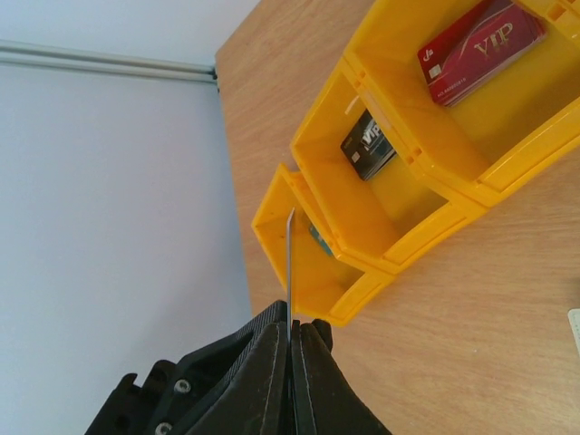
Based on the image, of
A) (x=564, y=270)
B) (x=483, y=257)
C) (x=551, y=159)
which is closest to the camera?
(x=551, y=159)

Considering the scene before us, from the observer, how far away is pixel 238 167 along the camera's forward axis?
0.682 meters

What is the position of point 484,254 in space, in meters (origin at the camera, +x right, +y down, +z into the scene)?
(0.177, 0.035, 0.317)

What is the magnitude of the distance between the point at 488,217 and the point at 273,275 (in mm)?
389

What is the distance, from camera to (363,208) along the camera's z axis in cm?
39.3

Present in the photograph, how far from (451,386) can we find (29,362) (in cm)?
61.6

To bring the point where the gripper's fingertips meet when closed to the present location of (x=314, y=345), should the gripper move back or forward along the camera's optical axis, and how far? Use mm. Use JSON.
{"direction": "back", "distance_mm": 20}

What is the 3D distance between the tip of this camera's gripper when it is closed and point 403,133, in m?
0.229

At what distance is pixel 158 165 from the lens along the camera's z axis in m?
0.705

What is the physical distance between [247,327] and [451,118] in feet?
0.902

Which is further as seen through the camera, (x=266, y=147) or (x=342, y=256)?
(x=266, y=147)

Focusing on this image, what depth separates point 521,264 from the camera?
29.3 centimetres

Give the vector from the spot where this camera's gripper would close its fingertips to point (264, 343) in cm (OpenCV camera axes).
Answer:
(-0.6, -0.6, -1.8)

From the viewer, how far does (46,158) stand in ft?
1.970

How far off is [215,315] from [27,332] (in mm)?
320

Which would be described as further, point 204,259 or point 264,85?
point 204,259

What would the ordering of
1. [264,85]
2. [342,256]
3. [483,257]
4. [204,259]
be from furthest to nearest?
1. [204,259]
2. [264,85]
3. [342,256]
4. [483,257]

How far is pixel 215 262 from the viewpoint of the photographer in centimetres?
75.0

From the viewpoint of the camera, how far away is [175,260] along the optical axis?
2.315ft

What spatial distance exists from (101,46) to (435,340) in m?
0.694

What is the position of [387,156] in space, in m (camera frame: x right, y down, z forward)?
(0.106, -0.062, 0.377)

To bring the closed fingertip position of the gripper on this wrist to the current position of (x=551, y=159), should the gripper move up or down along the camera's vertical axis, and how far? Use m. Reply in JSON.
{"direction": "up", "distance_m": 0.071}

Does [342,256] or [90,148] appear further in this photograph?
[90,148]

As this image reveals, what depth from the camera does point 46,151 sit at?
0.601m

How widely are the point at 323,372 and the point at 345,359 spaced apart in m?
0.465

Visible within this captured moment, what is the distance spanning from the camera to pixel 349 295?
0.406m

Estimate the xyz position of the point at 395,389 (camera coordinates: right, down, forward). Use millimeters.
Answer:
(129, 208, 422)
